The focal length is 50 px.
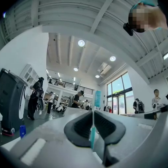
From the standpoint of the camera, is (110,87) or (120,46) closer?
(120,46)

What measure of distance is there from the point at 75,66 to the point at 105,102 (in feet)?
20.176

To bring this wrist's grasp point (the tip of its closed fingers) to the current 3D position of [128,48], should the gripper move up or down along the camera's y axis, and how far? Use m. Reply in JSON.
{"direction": "up", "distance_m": 1.148}

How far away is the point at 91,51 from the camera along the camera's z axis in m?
4.410

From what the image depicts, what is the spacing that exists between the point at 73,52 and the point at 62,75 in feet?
12.213

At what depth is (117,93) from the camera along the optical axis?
3.999 m

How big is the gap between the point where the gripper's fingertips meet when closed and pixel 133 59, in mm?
2163

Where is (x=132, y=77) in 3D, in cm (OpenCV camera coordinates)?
(359.6, -52.8, 271.2)

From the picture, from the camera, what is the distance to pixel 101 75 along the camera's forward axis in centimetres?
584.3

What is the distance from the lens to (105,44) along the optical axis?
37.54 inches

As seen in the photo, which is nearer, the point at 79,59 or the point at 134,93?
the point at 134,93

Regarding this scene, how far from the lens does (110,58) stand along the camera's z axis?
3.577m

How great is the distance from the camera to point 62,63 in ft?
22.622

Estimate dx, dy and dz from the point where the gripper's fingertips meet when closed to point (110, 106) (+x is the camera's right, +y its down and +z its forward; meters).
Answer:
(2.538, 2.183, 4.156)

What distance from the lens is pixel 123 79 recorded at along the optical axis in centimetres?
378.1

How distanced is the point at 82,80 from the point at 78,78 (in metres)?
0.702

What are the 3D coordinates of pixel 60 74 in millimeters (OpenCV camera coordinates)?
(-3472, -1394, 7203)

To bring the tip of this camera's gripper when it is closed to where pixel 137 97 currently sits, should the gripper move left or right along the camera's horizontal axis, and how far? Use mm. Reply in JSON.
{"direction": "right", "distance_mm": 3296}

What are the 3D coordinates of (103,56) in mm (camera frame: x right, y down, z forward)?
(1898, -2729, 4332)

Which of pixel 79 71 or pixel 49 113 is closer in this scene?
pixel 49 113

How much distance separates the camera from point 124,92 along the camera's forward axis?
3.312 metres

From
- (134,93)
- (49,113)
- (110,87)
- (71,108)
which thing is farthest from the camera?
(110,87)

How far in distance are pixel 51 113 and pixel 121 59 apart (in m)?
4.980

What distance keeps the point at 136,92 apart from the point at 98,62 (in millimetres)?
4550

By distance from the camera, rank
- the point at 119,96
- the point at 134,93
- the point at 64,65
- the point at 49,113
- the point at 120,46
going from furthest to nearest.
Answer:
1. the point at 64,65
2. the point at 119,96
3. the point at 49,113
4. the point at 134,93
5. the point at 120,46

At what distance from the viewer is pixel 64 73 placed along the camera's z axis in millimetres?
6737

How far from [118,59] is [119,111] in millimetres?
4983
